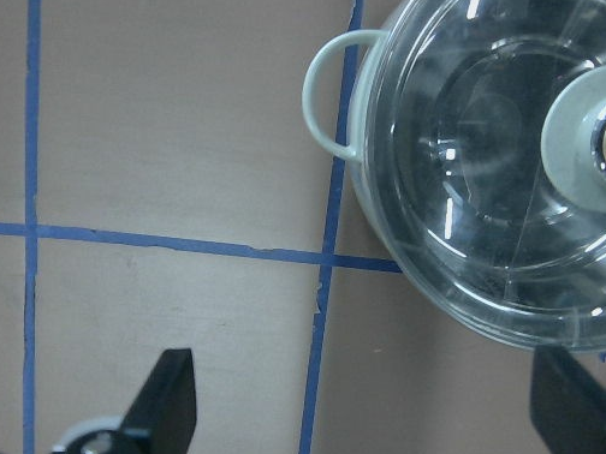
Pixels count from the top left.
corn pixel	Not visible.
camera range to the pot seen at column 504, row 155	37.9 cm.
